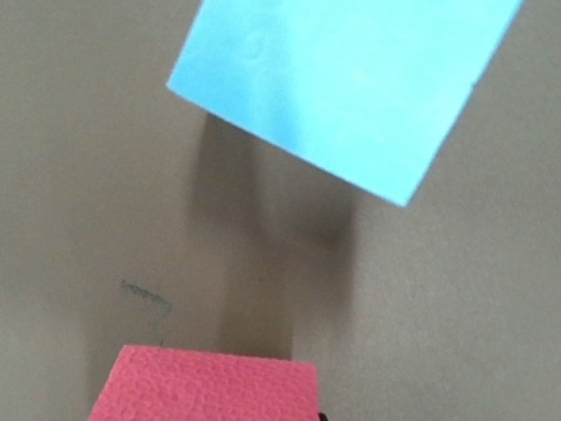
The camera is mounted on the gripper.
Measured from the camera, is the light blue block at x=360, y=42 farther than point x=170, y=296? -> no
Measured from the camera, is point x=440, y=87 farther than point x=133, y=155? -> no
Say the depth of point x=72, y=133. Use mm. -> 178 millimeters
